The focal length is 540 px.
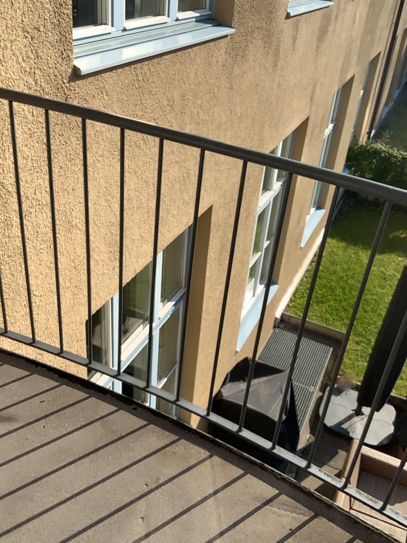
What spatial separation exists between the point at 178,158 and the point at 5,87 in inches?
69.8

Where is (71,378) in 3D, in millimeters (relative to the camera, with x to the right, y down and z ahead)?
(-497, 405, 2041)

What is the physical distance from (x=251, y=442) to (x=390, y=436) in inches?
19.2

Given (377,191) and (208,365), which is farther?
(208,365)

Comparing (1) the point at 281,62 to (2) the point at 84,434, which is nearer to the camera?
(2) the point at 84,434

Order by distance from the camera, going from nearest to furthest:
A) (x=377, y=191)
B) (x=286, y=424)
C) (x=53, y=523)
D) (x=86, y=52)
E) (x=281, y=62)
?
(x=377, y=191), (x=53, y=523), (x=286, y=424), (x=86, y=52), (x=281, y=62)

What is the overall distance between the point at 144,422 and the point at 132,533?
0.43 metres

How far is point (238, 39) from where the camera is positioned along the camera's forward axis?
400cm

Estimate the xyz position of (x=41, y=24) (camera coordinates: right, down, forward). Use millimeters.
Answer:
(-601, -915, 2042)

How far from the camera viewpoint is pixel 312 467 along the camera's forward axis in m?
1.75

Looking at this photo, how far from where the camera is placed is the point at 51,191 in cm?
181

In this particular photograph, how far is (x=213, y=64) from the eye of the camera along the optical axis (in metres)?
3.70

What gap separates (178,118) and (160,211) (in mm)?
653

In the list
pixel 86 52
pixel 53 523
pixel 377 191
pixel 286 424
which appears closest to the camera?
pixel 377 191

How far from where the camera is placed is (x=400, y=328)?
4.58ft

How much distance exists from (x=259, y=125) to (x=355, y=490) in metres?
3.79

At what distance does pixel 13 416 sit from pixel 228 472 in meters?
0.77

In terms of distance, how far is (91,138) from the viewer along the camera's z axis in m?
2.73

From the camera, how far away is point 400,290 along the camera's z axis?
1.40m

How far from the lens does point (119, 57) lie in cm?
261

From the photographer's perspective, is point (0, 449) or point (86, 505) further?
point (0, 449)

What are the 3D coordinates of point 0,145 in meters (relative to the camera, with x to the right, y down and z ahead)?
(-0.75, -0.46, 2.02)

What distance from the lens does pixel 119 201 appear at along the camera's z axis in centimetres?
250
